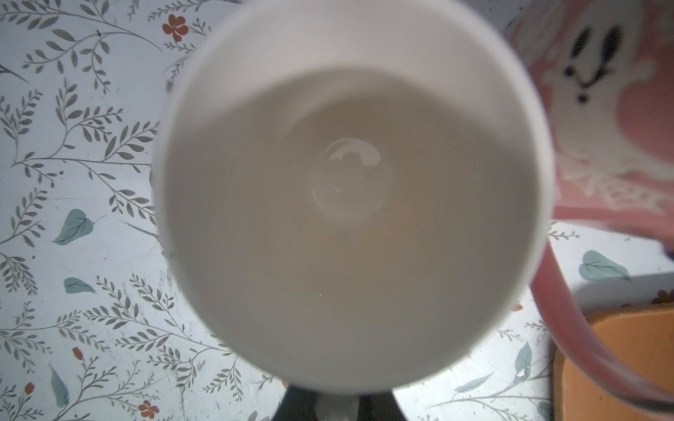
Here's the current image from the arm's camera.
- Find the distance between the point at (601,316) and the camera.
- 14.3 cm
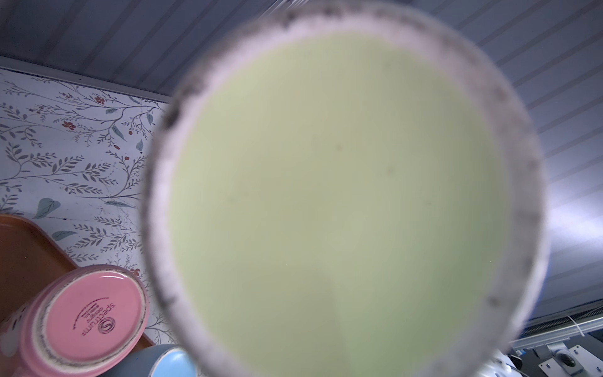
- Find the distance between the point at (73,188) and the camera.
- 31.2 cm
